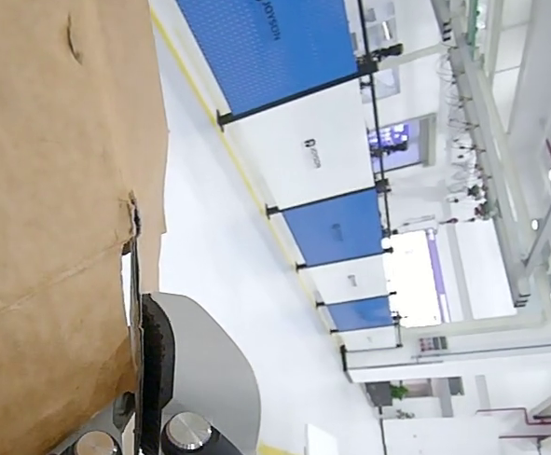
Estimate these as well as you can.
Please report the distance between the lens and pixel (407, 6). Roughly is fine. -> approximately 19 feet
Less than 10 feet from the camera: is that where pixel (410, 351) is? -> no
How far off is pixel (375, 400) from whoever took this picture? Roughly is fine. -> approximately 22 feet
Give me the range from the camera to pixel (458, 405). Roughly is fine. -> approximately 23 feet
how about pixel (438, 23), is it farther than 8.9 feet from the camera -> yes
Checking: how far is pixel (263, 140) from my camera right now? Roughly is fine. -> approximately 13 feet
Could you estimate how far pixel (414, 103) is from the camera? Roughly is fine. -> approximately 21 feet
